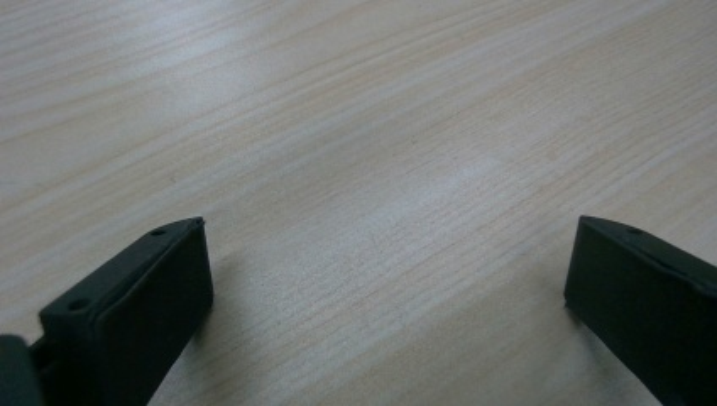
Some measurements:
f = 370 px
> distance from camera to the point at [699, 274]?
a) 16.6 cm
b) 9.9 cm
c) 27.8 cm
d) 5.9 cm
d)
> Is it the case that the point at [283, 322] is closer to the camera than the point at [290, 153]?
a) No
b) Yes
b)
> Determine whether the point at [127, 163] is positioned at a distance of less than 9 cm from the camera.
a) Yes
b) No
b)
> Check whether the distance from the camera to the point at [259, 300] is below 19 cm.
a) Yes
b) No
a)
> If you stretched a string from the point at [457, 354] straight to the point at [489, 342], how long would it be?
1.0 cm.
> Compute the norm of the vector from the point at [283, 322] to the point at [699, 274].
a) 5.2 cm
b) 9.0 cm
c) 15.5 cm
d) 3.0 cm
b)
> is the camera less than 5 cm away from the point at [489, 342]
a) No
b) Yes
a)
> Camera distance of the point at [457, 354]?
a) 5.0 cm
b) 9.8 cm
c) 7.0 cm
b)
